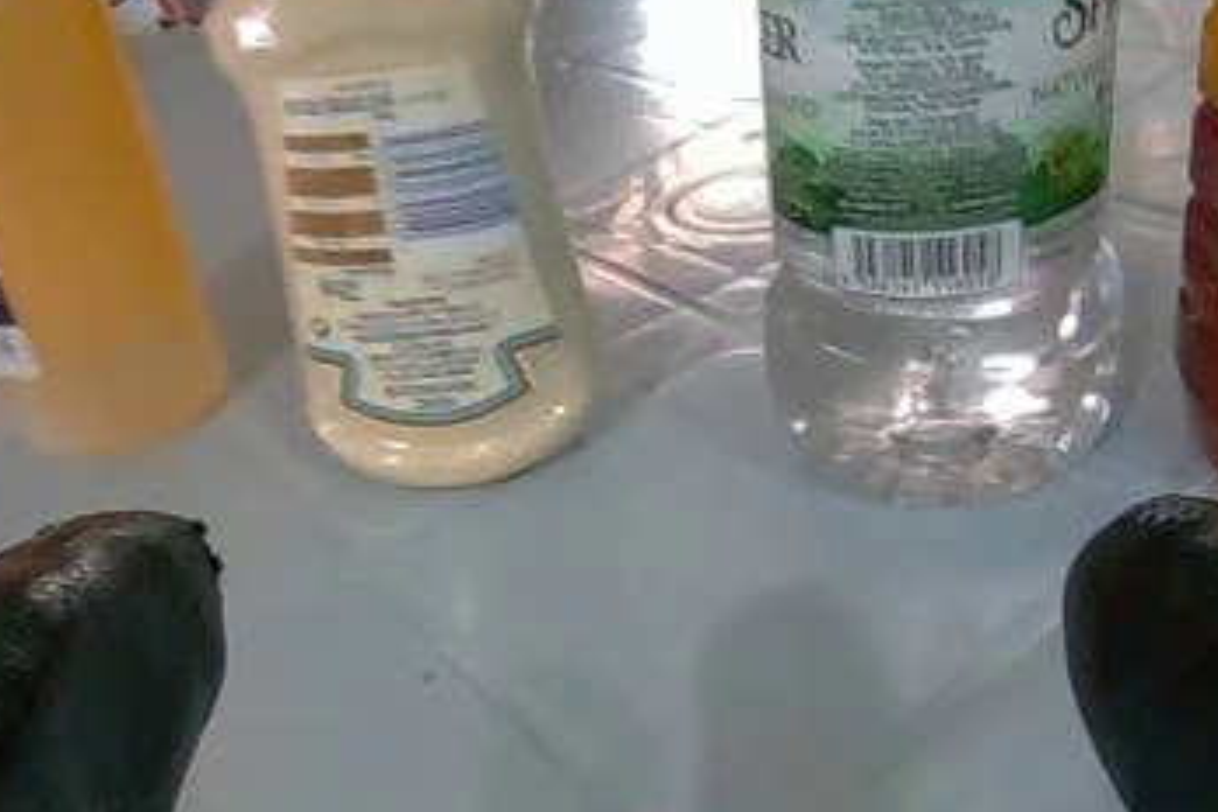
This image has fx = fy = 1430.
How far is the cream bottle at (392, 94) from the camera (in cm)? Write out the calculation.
Real size ≈ 5.1 cm
Opposite edges: (254, 128), (529, 61)
Size in the image = √((529 − 254)² + (128 − 61)²) = 283 px
Depth = focal length × real size ÷ size in the image = 1430 × 5.1 ÷ 283 = 25.8 cm
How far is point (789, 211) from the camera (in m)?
0.24
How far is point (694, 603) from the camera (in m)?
0.25
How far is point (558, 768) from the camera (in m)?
0.22
